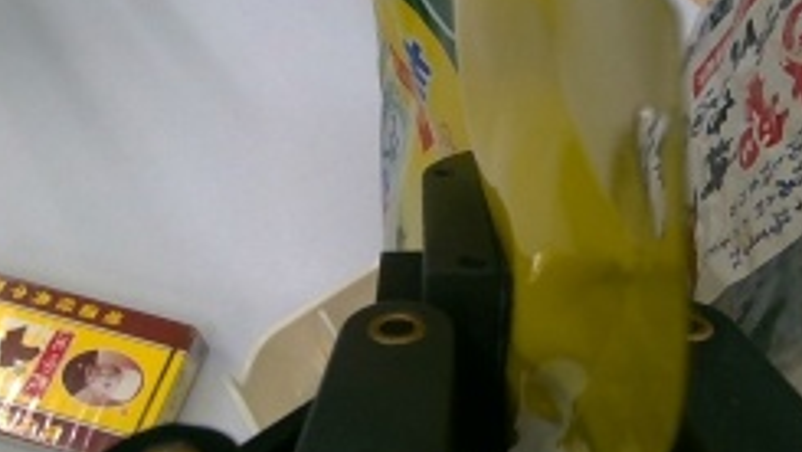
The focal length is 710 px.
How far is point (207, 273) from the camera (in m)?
0.331
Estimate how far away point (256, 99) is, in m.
0.388
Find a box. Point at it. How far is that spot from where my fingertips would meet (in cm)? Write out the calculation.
Where the fingertips would meet: pixel (493, 215), depth ~ 11.2 cm
Box: pixel (21, 358), depth ~ 28.1 cm
Forward = object depth - fingertip depth = 28.1 - 11.2 = 16.9 cm
Right of the fingertips ~ -17.4 cm
Down from the fingertips ~ 7.0 cm
Distance = sqrt(forward**2 + right**2 + down**2) = sqrt(16.9**2 + (-17.4)**2 + 7.0**2) = 25.2 cm
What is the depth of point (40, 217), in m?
0.342
